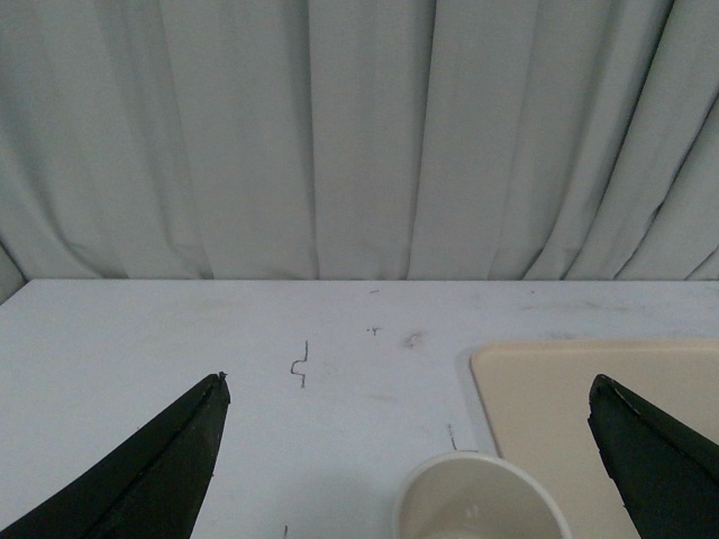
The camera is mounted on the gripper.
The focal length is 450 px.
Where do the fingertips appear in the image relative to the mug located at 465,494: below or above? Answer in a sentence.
In the image, the fingertips are above the mug located at 465,494.
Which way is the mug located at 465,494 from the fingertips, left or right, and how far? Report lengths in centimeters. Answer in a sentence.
Taken left-right from the claw, the mug located at 465,494 is located 6.1 centimeters right.
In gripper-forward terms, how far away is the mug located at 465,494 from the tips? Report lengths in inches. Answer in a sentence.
Along where the gripper points, the separation between its tips and the mug located at 465,494 is 4.1 inches.
